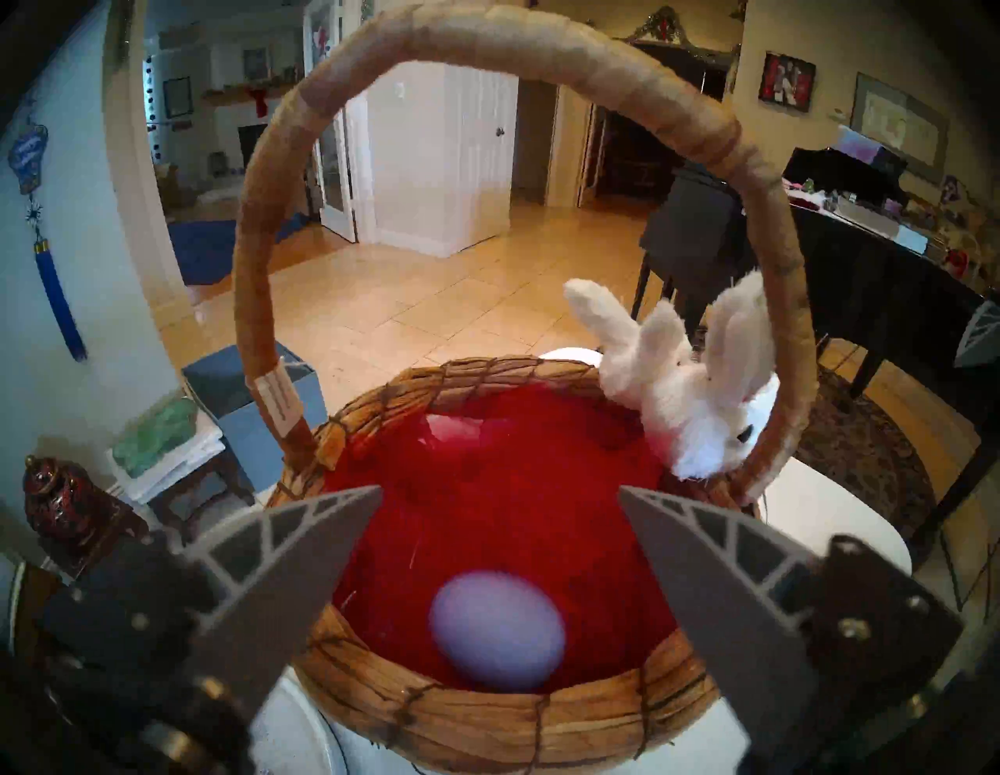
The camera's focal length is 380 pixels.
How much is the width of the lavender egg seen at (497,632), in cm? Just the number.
4.9
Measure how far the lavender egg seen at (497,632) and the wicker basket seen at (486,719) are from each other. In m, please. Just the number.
0.027
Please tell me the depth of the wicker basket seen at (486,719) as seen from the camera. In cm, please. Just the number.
10.1
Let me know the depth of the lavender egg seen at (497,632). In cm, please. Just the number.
12.1
